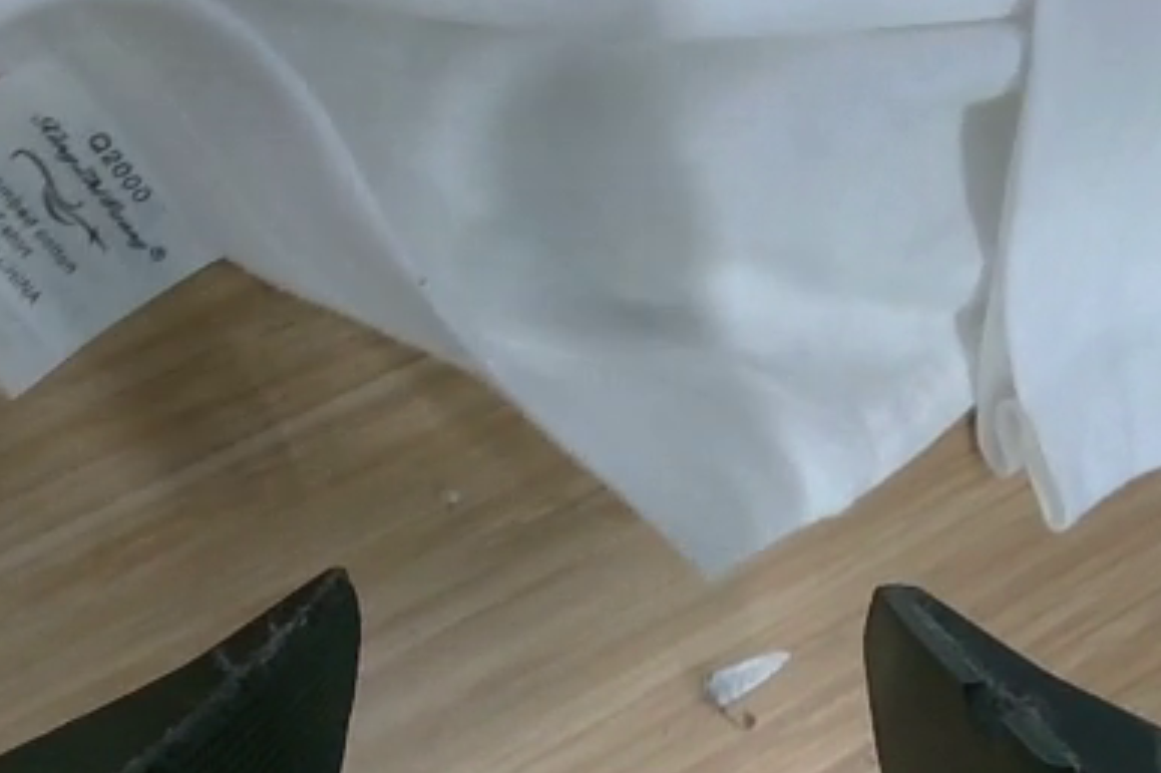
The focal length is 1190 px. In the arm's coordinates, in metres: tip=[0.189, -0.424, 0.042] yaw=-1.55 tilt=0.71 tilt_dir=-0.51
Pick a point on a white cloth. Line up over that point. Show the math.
White cloth: at (621, 64)
Going straight down, the gripper lands at: (544, 536)
Offset right in the image: about 0.009 m
Offset up in the image: about 0.066 m
Image right, in the arm's axes = (cos(yaw), sin(yaw)) = (cos(-1.55), sin(-1.55)) = (0.021, -1.000)
Image up, in the arm's axes = (-sin(yaw), cos(yaw)) = (1.000, 0.021)
Move = offset right * image right + offset up * image up = 0.009 * (0.021, -1.000) + 0.066 * (1.000, 0.021) = (0.066, -0.008) m
New position = tip + move = (0.189, -0.424) + (0.066, -0.008) = (0.255, -0.432) m
Length of the move = sqrt(0.066^2 + (-0.008)^2) = 0.066 m
Lined up before moving (within 0.02 m)? 0.066 >= 0.02, so no
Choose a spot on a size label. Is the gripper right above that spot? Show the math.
Size label: at (19, 212)
Going straight down, the gripper lands at: (544, 536)
Offset right in the image: about -0.063 m
Offset up in the image: about 0.049 m
Image right, in the arm's axes = (cos(yaw), sin(yaw)) = (cos(-1.55), sin(-1.55)) = (0.021, -1.000)
Image up, in the arm's axes = (-sin(yaw), cos(yaw)) = (1.000, 0.021)
Move = offset right * image right + offset up * image up = -0.063 * (0.021, -1.000) + 0.049 * (1.000, 0.021) = (0.048, 0.064) m
New position = tip + move = (0.189, -0.424) + (0.048, 0.064) = (0.237, -0.360) m
Length of the move = sqrt(0.048^2 + 0.064^2) = 0.080 m
Lined up (within 0.02 m)? 0.080 >= 0.02, so no
